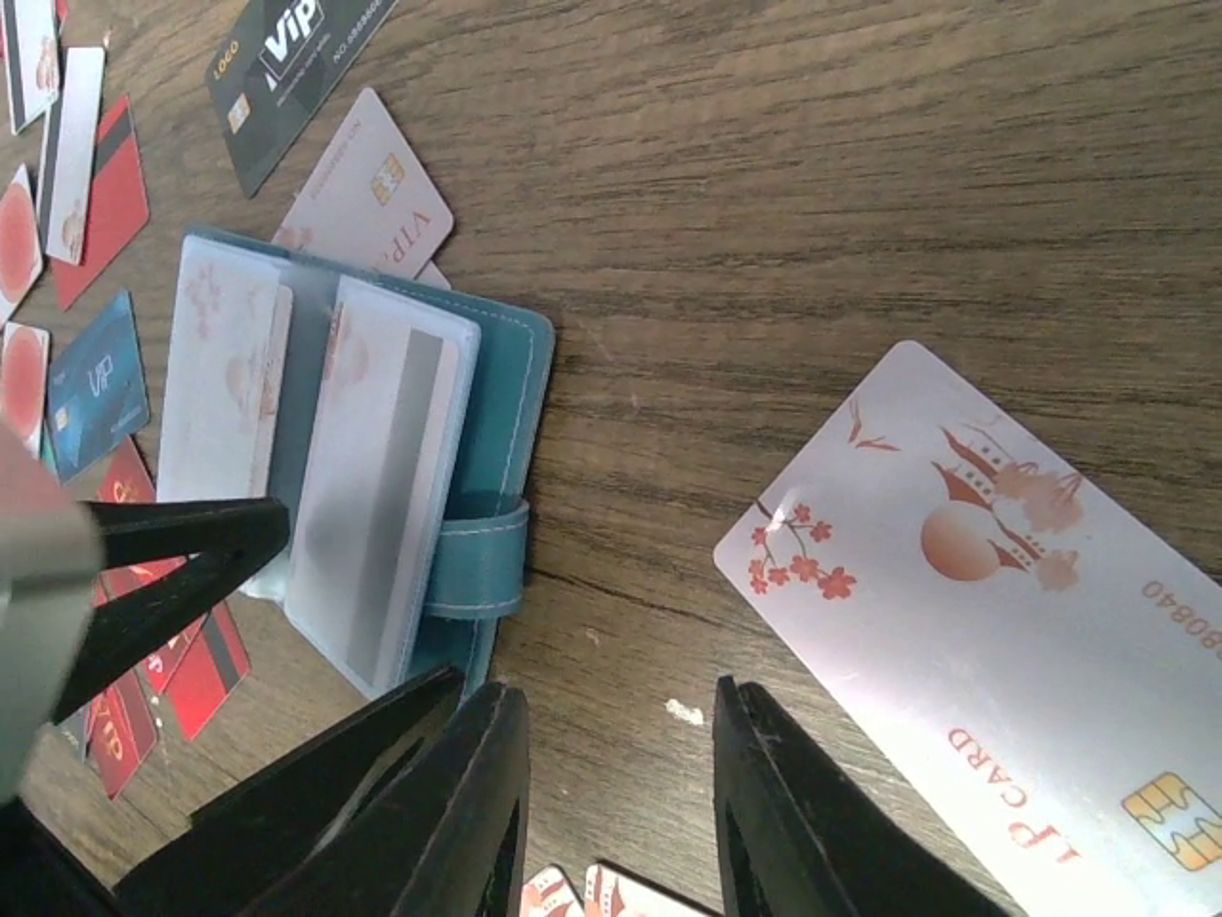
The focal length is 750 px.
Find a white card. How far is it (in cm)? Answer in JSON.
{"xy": [1007, 631], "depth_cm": 11.4}
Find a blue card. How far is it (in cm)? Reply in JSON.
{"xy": [96, 392], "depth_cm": 29.8}
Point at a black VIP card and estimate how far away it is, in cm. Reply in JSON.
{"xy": [287, 52], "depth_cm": 22.0}
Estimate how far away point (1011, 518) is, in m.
0.114
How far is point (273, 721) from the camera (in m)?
0.231
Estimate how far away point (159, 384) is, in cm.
26.9
